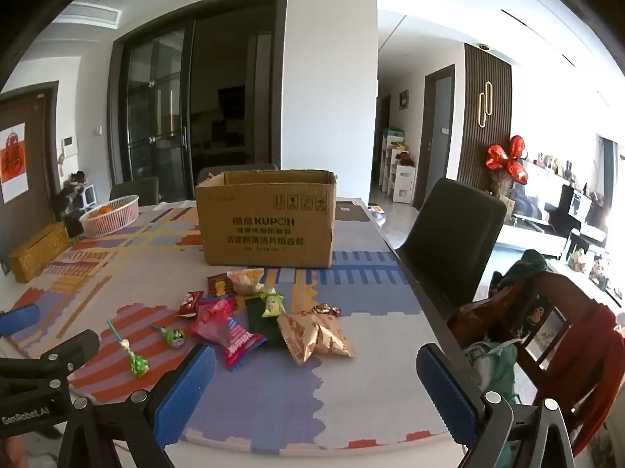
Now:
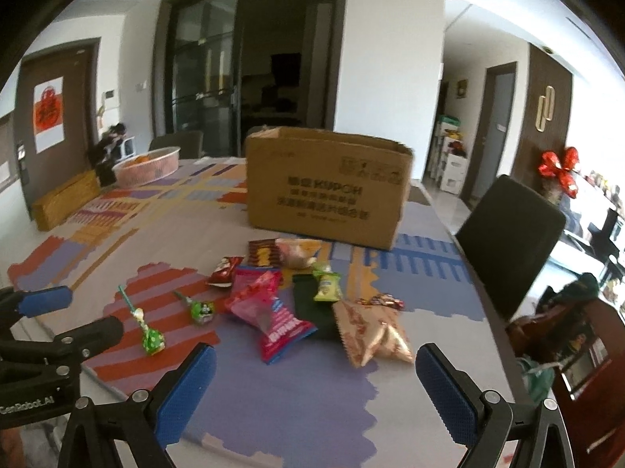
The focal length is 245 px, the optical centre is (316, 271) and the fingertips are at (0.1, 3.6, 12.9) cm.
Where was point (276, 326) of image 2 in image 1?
[233, 340]
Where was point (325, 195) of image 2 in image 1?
[264, 230]
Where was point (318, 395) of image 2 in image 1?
[273, 389]
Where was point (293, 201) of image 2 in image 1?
[240, 238]
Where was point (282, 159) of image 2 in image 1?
[226, 203]
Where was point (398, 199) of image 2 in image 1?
[326, 223]
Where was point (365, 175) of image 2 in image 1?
[295, 207]
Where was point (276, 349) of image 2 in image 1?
[236, 358]
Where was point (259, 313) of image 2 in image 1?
[219, 332]
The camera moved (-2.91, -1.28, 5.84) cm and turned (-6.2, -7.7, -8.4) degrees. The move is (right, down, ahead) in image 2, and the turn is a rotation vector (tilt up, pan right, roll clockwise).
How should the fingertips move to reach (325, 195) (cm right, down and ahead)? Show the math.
Match in image 1: (264, 230)
Lens distortion: small
Corrected for the turn = (264, 230) rotated by (6.2, 7.7, 8.4) degrees = (305, 198)
Parallax in x = 305 - 325 = -20 px
Pixels from centre = 305 - 316 = -11 px
Depth = (focal length * move right - pixels from centre * move ahead) / parallax = (245 * (-2.91) - (-11) * 5.84) / (-20) = (-712.95 - (-64.24)) / (-20) = -648.71 / (-20) = 32.4 cm
Right of the camera ≈ 1.3 cm
Down from the camera ≈ -10.5 cm
From the fingertips = (right, down, depth) - fingertips = (1.3, -10.5, 32.4) - (0.1, 3.6, 12.9) = (1.2, -14.1, 19.5) cm
Between the fingers? no
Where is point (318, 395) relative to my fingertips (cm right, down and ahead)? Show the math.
Match in image 1: (273, 389)
Lens distortion: small
Corrected for the turn = (273, 389) rotated by (6.2, 7.7, 8.4) degrees = (294, 351)
Parallax in y = 351 - 395 = -44 px
Pixels from centre = 351 - 271 = 80 px
Depth = (focal length * move down - pixels from centre * move ahead) / parallax = (245 * (-1.28) - 80 * 5.84) / (-44) = (-313.6 - 467.2) / (-44) = -780.8 / (-44) = 17.7 cm
Right of the camera ≈ 0.1 cm
Down from the camera ≈ 9.8 cm
From the fingertips = (right, down, depth) - fingertips = (0.1, 9.8, 17.7) - (0.1, 3.6, 12.9) = (0.0, 6.2, 4.8) cm
Between the fingers? no
